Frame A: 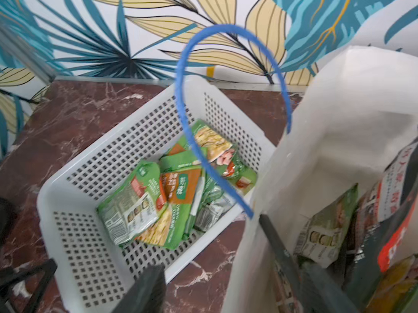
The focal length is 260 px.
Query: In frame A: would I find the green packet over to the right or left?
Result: Left
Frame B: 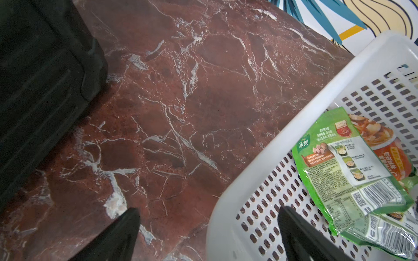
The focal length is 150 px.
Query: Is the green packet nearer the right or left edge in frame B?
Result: Right
